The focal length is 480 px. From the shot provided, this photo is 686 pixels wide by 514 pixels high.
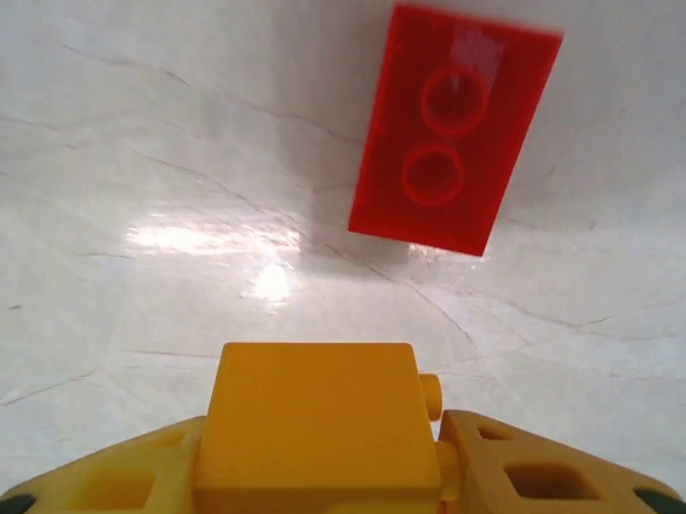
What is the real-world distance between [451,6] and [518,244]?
0.063m

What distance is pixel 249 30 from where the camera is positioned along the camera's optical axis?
114 mm

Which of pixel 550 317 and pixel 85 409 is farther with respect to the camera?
pixel 85 409

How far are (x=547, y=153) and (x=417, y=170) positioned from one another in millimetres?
40

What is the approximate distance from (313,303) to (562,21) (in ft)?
0.320

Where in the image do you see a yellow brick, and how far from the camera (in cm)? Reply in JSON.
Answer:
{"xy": [315, 437], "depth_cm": 7.4}

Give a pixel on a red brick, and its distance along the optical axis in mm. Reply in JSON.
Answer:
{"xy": [455, 127], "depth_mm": 99}

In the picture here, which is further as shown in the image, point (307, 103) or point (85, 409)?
point (85, 409)

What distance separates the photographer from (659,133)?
11.8cm

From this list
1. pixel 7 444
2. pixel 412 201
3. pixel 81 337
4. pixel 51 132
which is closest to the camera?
pixel 412 201

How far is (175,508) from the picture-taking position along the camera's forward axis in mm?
63

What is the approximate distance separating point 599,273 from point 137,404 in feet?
0.533

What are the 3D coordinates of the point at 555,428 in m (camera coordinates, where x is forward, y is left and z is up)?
(0.164, -0.072, -0.058)

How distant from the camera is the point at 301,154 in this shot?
0.127 m

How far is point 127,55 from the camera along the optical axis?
0.118 metres

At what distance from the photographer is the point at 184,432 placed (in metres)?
0.081

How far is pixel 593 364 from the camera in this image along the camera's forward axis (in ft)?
0.493

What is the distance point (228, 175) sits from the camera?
0.131m

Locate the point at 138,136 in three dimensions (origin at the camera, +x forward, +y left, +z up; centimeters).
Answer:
(12.8, 5.6, 3.3)
